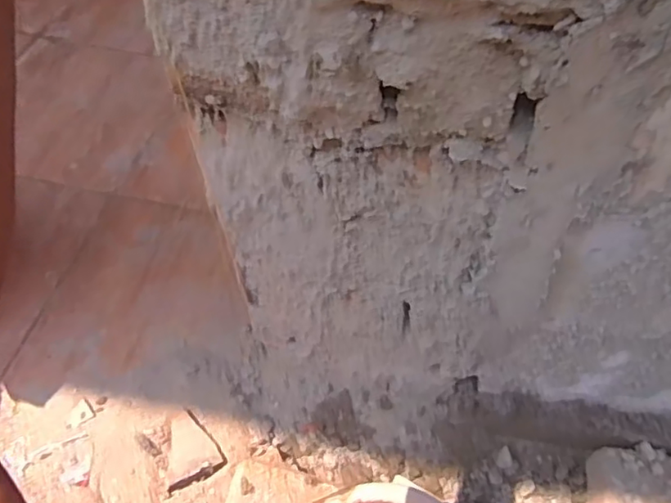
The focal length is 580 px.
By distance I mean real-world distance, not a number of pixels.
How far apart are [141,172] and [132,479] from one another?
0.567m

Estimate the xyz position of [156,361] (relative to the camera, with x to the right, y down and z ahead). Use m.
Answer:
(-0.273, 0.169, 0.909)

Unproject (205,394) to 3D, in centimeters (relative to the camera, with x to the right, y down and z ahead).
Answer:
(-18.7, 20.7, 85.1)

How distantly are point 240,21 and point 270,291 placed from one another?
1.171 feet

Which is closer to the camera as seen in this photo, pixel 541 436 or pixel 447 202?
pixel 447 202

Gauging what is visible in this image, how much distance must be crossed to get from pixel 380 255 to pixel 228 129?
0.192 meters

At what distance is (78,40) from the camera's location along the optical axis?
1.337 m

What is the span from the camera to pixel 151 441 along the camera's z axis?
2.722 feet

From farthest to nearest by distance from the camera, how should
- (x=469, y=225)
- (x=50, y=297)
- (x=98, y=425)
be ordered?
1. (x=50, y=297)
2. (x=98, y=425)
3. (x=469, y=225)

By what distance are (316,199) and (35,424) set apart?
0.616 meters

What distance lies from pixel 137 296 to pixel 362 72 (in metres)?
0.723

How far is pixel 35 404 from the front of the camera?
2.920 ft

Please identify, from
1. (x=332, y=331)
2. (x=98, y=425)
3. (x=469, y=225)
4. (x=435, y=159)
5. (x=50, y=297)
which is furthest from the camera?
(x=50, y=297)

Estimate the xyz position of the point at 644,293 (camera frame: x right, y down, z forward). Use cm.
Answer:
(28.9, 3.9, 51.9)

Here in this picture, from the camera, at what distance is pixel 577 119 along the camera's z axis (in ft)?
1.260

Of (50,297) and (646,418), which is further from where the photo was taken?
(50,297)

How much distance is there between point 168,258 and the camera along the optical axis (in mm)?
1036

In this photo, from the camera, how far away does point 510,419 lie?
29.86 inches

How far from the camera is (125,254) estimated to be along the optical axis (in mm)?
1040

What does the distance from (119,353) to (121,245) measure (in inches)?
8.39

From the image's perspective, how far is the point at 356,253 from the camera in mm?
582

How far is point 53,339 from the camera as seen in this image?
3.094 ft

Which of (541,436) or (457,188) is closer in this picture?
(457,188)
